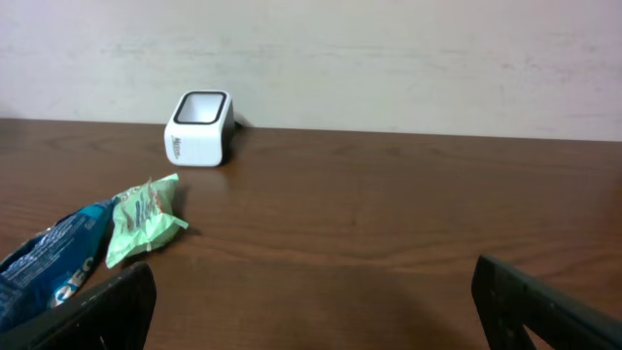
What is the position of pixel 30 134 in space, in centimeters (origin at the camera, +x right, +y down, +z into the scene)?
(-54.0, -7.6, 60.7)

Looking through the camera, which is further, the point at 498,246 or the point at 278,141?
the point at 278,141

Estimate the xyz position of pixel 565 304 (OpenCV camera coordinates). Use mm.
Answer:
(52, 27, 64)

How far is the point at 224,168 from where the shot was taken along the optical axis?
49.4cm

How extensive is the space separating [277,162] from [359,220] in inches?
7.16

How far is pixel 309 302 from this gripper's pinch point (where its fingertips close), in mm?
209

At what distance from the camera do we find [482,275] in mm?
90

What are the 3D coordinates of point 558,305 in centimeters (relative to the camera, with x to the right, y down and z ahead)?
(5.1, 2.7, 6.4)

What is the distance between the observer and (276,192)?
1.435ft

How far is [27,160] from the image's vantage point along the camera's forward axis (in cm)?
51.9

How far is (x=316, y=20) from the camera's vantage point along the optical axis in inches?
20.29

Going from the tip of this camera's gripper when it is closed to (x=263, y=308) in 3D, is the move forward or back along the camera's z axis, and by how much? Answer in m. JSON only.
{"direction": "forward", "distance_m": 0.186}

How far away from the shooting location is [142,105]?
62.7cm

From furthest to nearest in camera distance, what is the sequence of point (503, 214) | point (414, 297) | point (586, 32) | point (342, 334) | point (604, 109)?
point (604, 109) → point (586, 32) → point (503, 214) → point (414, 297) → point (342, 334)

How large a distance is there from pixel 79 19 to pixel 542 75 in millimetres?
806

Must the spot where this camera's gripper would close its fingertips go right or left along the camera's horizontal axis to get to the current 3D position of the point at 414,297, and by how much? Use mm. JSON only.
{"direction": "right", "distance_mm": 98}

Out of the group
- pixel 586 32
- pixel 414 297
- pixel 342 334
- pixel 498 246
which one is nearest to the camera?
pixel 342 334

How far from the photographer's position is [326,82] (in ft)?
1.85

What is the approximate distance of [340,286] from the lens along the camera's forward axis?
30.2 cm

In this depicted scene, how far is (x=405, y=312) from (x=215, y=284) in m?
0.18

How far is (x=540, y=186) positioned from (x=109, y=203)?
0.56 m

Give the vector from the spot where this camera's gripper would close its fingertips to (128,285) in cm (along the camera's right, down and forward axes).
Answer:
(-4.6, -0.6, -1.3)

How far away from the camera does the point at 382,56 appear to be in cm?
53.3

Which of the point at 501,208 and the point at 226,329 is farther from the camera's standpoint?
the point at 501,208

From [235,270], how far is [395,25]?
441mm

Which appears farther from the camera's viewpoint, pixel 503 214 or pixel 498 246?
pixel 503 214

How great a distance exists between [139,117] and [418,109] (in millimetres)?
550
